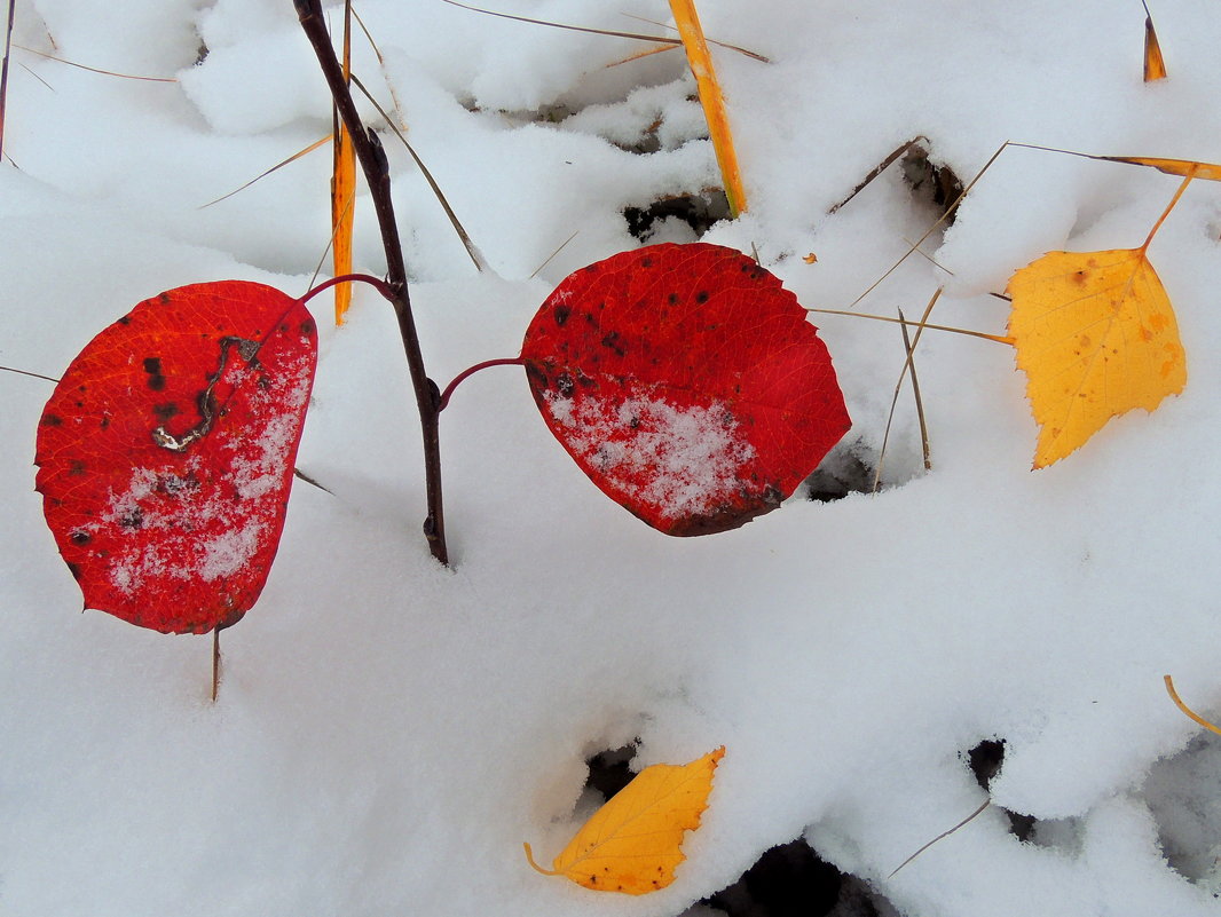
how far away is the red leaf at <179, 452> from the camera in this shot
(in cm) 14.4cm.
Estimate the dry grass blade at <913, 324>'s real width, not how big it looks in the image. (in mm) 1mm.
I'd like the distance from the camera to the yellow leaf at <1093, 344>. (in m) 0.183m.
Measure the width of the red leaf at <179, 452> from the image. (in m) 0.046m.
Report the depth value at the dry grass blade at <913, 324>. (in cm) 20.2cm.
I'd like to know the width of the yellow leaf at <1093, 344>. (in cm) 3.0cm.
